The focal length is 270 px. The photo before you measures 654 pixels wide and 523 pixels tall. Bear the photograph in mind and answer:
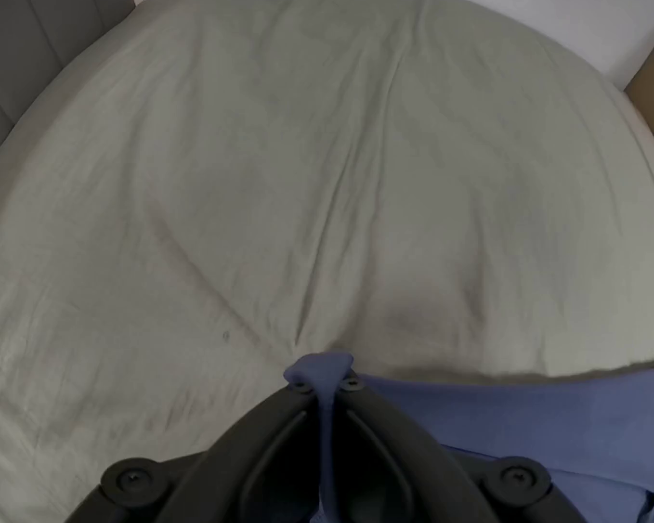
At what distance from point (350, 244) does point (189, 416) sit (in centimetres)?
12.3

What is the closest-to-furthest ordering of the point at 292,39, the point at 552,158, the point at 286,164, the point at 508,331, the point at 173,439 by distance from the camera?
1. the point at 173,439
2. the point at 508,331
3. the point at 286,164
4. the point at 552,158
5. the point at 292,39

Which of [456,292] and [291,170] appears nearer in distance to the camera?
[456,292]

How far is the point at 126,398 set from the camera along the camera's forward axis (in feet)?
0.361

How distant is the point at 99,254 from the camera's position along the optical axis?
0.137m

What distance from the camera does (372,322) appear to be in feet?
0.436

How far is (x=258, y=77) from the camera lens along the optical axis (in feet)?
0.650

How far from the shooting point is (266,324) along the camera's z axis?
5.11 inches

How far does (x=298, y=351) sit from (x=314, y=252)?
0.169ft

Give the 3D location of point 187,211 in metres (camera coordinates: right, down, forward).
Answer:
(-0.084, -0.030, 0.149)

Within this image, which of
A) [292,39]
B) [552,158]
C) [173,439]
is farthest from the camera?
[292,39]

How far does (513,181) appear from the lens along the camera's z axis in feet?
0.563

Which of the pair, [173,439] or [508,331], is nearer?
[173,439]

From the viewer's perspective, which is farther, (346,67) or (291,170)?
(346,67)

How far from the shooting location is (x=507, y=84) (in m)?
0.226

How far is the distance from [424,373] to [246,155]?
16.6 cm

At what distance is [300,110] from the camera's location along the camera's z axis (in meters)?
0.182

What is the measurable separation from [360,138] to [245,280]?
12.0cm

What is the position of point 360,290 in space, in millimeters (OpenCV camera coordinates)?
(17, 15, 138)

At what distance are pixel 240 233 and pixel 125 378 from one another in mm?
105

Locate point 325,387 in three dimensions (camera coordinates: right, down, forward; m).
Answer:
(0.000, 0.046, 0.092)

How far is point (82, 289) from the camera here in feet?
0.421

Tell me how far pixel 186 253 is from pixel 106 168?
0.118 m
